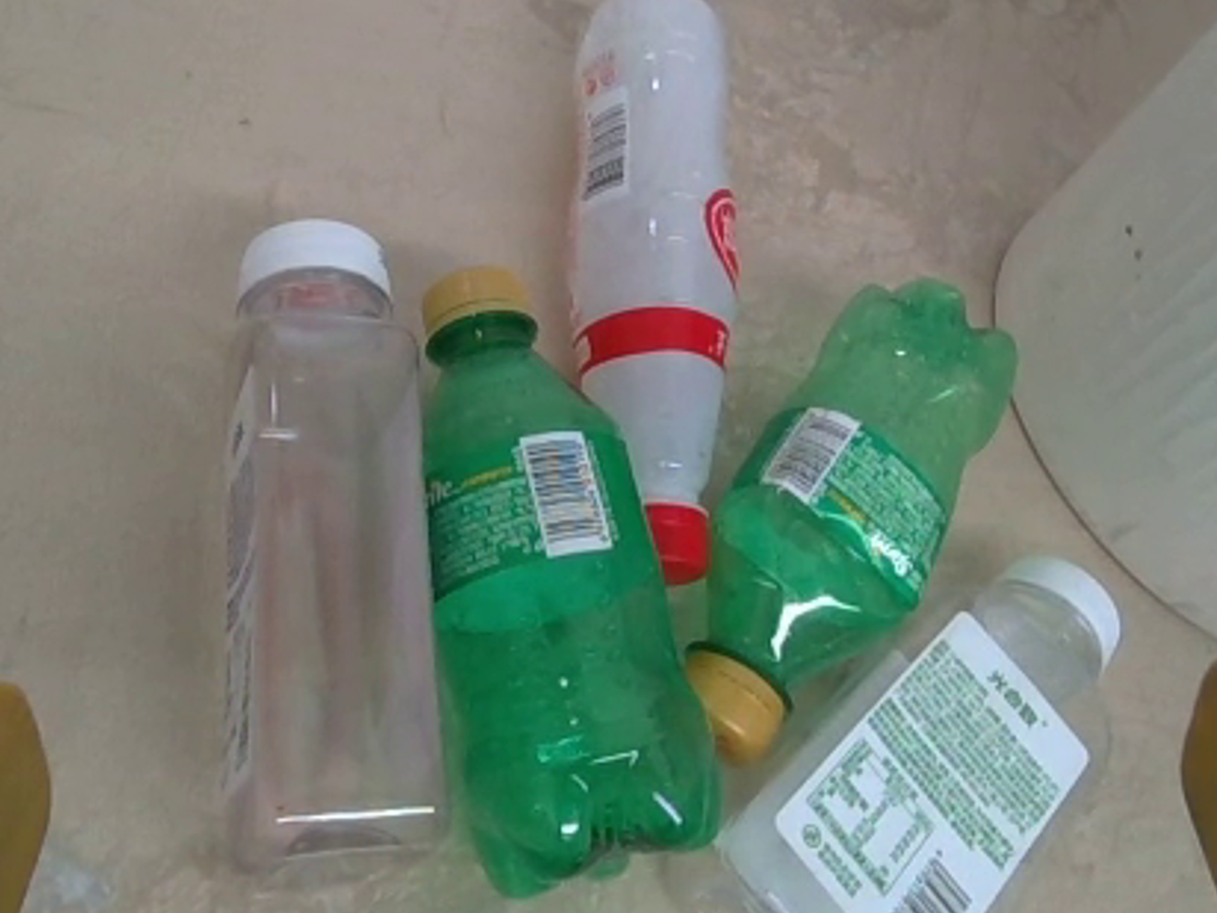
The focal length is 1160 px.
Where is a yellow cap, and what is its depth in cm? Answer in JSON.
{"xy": [739, 707], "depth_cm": 29.7}
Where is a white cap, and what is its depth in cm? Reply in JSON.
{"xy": [314, 252], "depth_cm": 30.2}
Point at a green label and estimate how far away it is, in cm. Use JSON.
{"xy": [931, 781], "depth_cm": 29.6}
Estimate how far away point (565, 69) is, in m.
0.455
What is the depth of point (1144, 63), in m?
0.639
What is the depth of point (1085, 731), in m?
0.323
